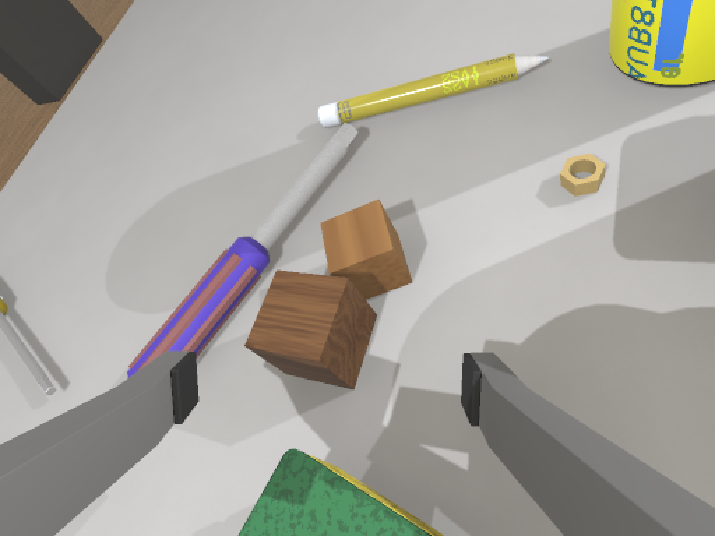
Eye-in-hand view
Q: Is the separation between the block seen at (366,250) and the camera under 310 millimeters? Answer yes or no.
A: yes
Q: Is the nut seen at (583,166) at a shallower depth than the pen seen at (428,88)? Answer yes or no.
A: yes
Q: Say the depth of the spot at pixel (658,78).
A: 176 millimeters
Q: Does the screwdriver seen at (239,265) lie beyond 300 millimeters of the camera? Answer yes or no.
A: no
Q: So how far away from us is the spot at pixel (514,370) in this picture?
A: 149 millimeters
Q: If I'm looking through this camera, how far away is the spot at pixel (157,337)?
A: 189 millimeters
